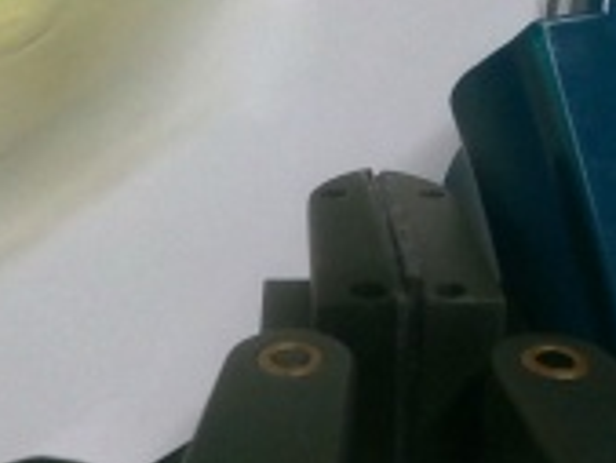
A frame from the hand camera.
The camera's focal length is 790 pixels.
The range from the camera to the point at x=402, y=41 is one hundred fifty-five millimetres.
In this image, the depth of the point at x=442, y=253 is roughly ninety-two millimetres.
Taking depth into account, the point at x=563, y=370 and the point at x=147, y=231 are eighty millimetres apart.
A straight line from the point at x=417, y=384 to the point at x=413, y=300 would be nine millimetres long.
